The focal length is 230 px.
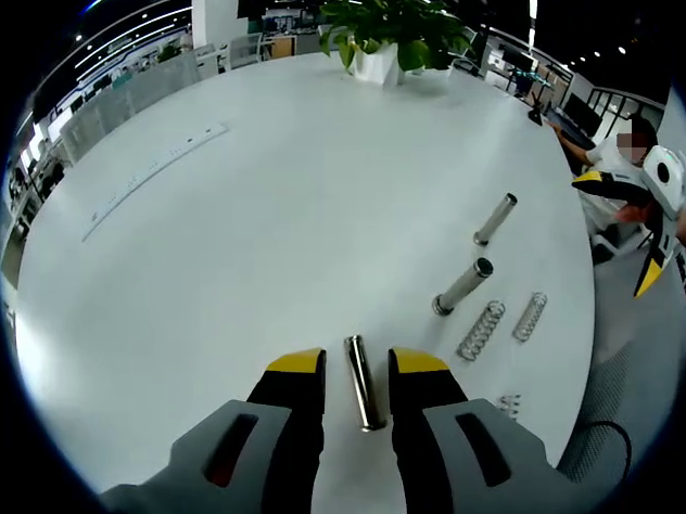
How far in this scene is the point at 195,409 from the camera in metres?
0.10

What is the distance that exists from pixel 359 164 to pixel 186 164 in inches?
8.97

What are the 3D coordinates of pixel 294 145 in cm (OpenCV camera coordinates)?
(-6.0, -13.6, 25.6)

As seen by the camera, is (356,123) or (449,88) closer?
(356,123)

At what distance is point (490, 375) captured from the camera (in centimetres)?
12.6

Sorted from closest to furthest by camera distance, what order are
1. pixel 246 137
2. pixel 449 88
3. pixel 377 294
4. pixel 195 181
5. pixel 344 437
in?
1. pixel 344 437
2. pixel 377 294
3. pixel 195 181
4. pixel 246 137
5. pixel 449 88

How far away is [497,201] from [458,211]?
0.08 m

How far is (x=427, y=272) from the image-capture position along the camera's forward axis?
17.0cm

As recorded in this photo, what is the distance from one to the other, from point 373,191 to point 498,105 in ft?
2.77

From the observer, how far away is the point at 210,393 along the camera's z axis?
111 millimetres

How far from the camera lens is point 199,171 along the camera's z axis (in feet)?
0.74

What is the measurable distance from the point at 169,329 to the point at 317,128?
296 millimetres

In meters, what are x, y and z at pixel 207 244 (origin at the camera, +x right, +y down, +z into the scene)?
(-0.115, -0.010, 0.171)

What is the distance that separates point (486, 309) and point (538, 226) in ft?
0.59

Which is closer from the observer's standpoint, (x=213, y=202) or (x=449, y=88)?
(x=213, y=202)

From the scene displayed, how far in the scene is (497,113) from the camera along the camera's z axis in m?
0.50

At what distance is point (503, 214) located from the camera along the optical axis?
0.504 ft

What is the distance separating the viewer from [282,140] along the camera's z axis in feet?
0.86

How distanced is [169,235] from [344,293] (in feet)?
0.57

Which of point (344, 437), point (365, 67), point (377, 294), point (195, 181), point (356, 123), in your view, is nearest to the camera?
point (344, 437)

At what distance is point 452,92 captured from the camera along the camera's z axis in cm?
52.9

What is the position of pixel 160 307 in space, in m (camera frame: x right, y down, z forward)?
(-0.146, 0.041, 0.137)

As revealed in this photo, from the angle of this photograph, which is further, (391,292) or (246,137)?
(246,137)
